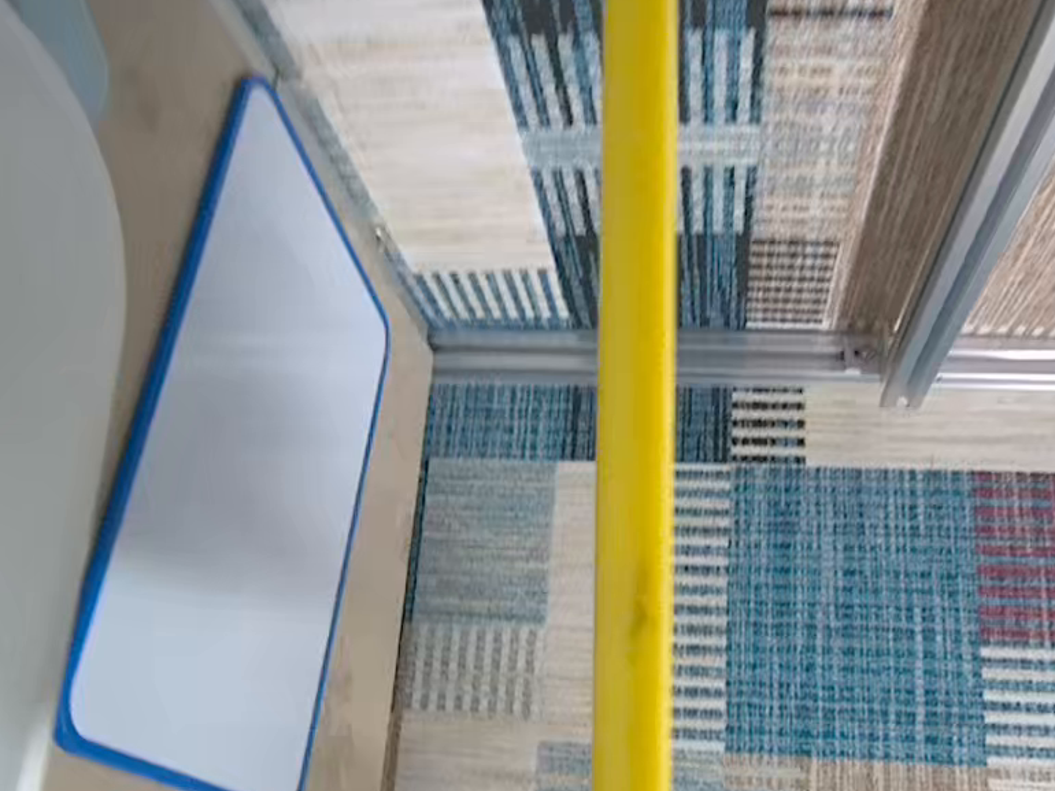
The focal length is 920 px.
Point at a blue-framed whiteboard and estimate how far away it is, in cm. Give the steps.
Position in the image: (208, 614)
Edge pixels: (174, 784), (306, 155)
Span in pixels = √((306 - 174)² + (784 - 155)²) = 643 px
True span ≈ 29.2 cm
Distance = focal length · true span / span in pixels = 920 · 29.2 / 643 = 41.8 cm
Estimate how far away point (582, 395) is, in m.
0.788
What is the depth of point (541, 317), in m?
0.760
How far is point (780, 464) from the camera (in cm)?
75.7
